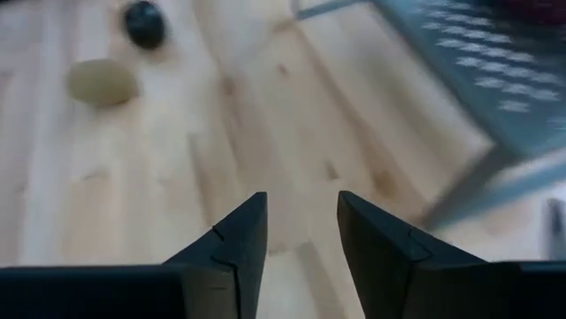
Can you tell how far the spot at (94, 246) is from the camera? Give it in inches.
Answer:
~10.5 inches
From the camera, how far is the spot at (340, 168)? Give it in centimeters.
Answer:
~27.4 centimeters
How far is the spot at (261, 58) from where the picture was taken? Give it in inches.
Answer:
~14.1 inches
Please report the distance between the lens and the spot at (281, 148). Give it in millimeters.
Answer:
~293 millimeters
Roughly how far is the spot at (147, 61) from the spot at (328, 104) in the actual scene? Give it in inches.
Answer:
~9.8 inches
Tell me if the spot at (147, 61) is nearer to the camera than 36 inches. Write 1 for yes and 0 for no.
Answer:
1
